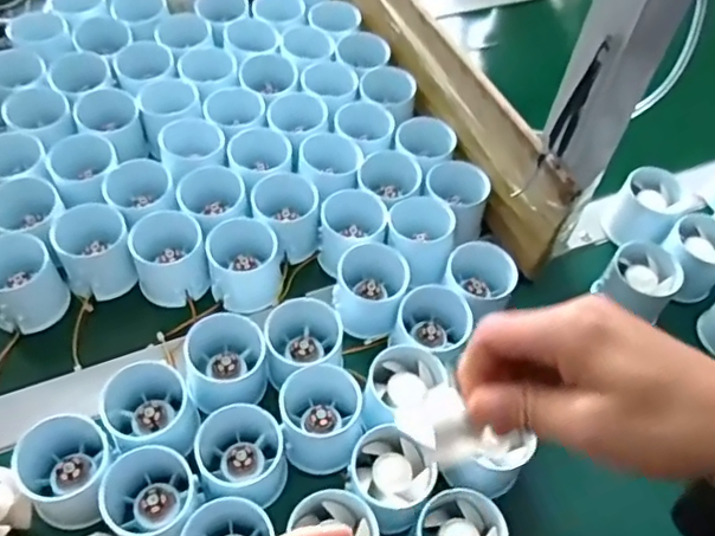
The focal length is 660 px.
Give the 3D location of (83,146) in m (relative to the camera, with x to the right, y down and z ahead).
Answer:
(-0.228, -0.101, 0.560)

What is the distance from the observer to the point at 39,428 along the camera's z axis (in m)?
0.397

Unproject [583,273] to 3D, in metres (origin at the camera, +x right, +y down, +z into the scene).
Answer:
(0.192, 0.005, 0.558)

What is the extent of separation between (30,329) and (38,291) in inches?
1.15

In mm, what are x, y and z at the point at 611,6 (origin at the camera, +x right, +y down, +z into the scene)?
(148, -153, 389)

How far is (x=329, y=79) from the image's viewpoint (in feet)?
2.085

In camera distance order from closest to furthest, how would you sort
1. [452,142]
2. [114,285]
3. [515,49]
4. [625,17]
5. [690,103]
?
1. [625,17]
2. [114,285]
3. [452,142]
4. [690,103]
5. [515,49]

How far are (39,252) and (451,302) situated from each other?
30.1 cm

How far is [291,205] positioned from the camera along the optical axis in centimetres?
54.2

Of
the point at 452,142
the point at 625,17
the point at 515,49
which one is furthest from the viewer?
the point at 515,49

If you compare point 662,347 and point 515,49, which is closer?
point 662,347

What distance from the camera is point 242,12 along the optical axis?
2.240 ft

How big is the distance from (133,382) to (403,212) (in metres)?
0.237

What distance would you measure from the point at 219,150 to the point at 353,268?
0.152 meters

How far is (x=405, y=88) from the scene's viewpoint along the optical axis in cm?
61.9

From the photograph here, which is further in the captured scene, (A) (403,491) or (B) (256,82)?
(B) (256,82)

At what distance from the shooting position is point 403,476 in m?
0.399

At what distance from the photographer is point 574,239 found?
577mm

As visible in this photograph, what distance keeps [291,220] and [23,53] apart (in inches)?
11.61

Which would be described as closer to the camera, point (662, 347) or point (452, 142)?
point (662, 347)

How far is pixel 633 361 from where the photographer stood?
11.03 inches

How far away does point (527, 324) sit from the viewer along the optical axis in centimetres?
30.4

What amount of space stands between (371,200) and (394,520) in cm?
24.2
